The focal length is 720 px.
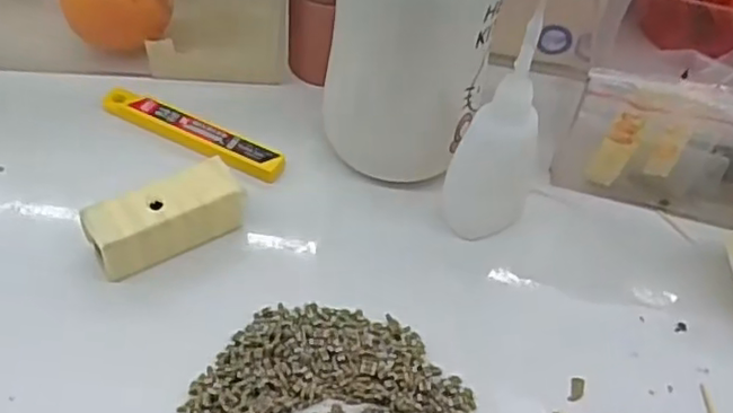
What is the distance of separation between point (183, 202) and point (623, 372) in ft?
0.66

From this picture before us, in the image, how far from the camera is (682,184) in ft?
1.18

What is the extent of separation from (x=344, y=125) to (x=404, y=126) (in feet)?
0.10

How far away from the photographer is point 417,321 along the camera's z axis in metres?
0.31

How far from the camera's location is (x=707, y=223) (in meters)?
0.37

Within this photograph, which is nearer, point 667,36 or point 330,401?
point 330,401

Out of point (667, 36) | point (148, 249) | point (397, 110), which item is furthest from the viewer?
point (667, 36)

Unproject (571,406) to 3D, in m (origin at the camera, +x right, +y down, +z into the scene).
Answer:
(0.083, 0.081, 0.293)

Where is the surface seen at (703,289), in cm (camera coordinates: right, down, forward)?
(15.9, 3.9, 34.1)

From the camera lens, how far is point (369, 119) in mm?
348

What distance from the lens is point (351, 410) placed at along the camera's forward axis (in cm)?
28.1

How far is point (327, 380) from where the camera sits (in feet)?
0.94

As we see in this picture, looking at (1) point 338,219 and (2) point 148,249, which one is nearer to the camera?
(2) point 148,249

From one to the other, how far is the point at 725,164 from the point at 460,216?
0.13m

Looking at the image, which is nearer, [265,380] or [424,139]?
[265,380]

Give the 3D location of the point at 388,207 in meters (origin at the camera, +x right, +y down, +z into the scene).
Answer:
(0.011, 0.000, 0.357)

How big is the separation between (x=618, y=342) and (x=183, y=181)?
205 millimetres

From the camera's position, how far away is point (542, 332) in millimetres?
316

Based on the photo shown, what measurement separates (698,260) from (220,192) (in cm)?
23.2

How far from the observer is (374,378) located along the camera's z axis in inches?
11.27

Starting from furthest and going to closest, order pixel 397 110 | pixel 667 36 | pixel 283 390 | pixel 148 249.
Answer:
pixel 667 36
pixel 397 110
pixel 148 249
pixel 283 390

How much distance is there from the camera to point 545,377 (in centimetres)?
30.2

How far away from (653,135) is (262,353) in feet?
0.67
